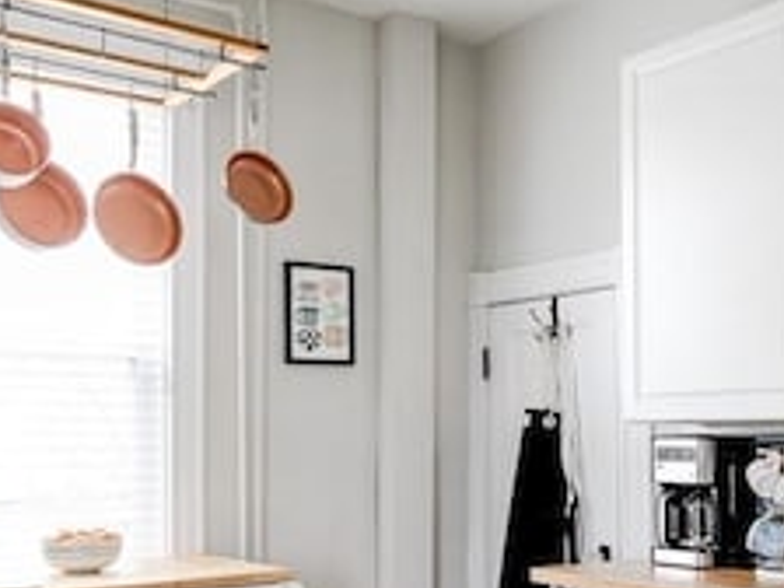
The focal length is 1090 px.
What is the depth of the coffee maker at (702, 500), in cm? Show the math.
Edge pixels: (702, 434), (702, 567)
Real size: about 37.7 cm
Size in the image = 567 - 434 = 133 px
Depth = focal length * real size / size in the image = 1090 * 37.7 / 133 = 309.0 cm
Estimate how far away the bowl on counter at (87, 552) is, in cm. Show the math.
Edge pixels: (43, 554), (123, 550)
Real size: about 21.4 cm
Size in the image = sqrt((123 - 43)^2 + (554 - 550)^2) = 80 px
Depth = focal length * real size / size in the image = 1090 * 21.4 / 80 = 291.6 cm
